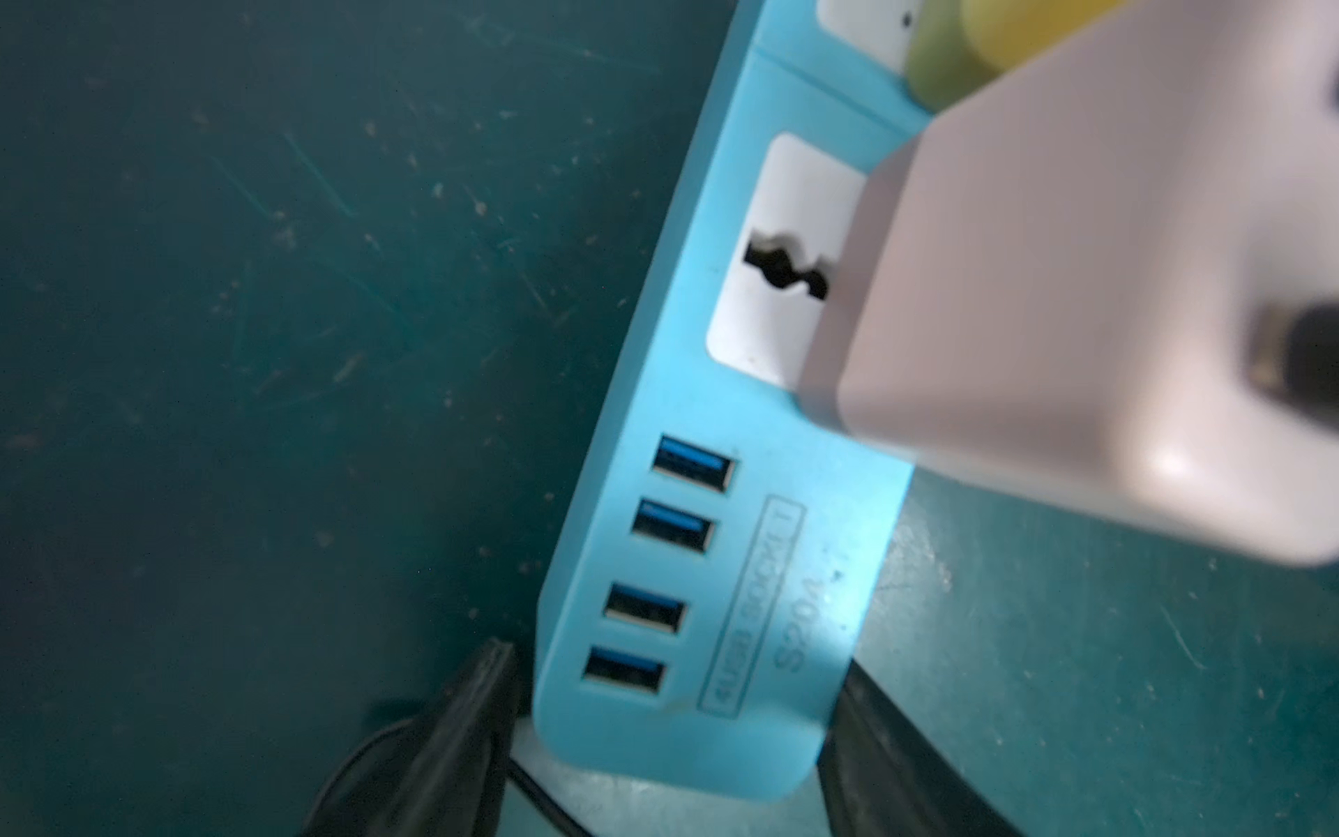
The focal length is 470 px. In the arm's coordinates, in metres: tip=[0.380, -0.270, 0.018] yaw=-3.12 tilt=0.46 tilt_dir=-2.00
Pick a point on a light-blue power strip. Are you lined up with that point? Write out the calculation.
Light-blue power strip: at (732, 515)
Spot straight below the gripper: (664, 674)
Gap right in the image ≈ 0.008 m
Gap up in the image ≈ 0.035 m
Image right, in the arm's axes = (cos(yaw), sin(yaw)) = (cos(-3.12), sin(-3.12)) = (-1.000, -0.022)
Image up, in the arm's axes = (-sin(yaw), cos(yaw)) = (0.022, -1.000)
Move = gap right × image right + gap up × image up = 0.008 × (-1.000, -0.022) + 0.035 × (0.022, -1.000) = (-0.007, -0.035) m
New position = tip + move = (0.380, -0.270) + (-0.007, -0.035) = (0.373, -0.305) m
Length of the move = √((-0.007)² + (-0.035)²) = 0.036 m
Lined up (within 0.02 m)? 0.036 ≥ 0.02, so no
